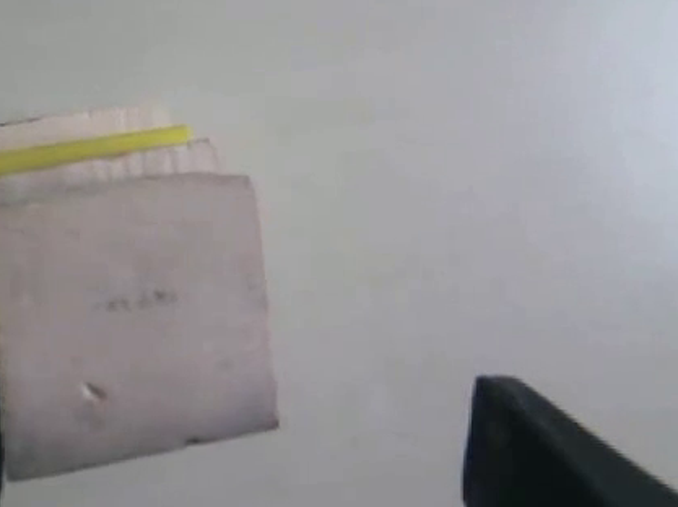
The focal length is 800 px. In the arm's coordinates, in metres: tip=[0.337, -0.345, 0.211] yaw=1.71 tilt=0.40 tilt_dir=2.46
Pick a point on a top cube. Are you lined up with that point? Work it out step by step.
Top cube: at (129, 320)
Spot straight below the gripper: (247, 430)
Offset right in the image ≈ -0.018 m
Offset up in the image ≈ 0.018 m
Image right, in the arm's axes = (cos(yaw), sin(yaw)) = (cos(1.71), sin(1.71)) = (-0.139, 0.990)
Image up, in the arm's axes = (-sin(yaw), cos(yaw)) = (-0.990, -0.139)
Move = offset right · image right + offset up · image up = -0.018 · (-0.139, 0.990) + 0.018 · (-0.990, -0.139) = (-0.015, -0.020) m
New position = tip + move = (0.337, -0.345) + (-0.015, -0.020) = (0.322, -0.365) m
Length of the move = √((-0.015)² + (-0.020)²) = 0.025 m
Lined up (within 0.02 m)? 0.025 ≥ 0.02, so no
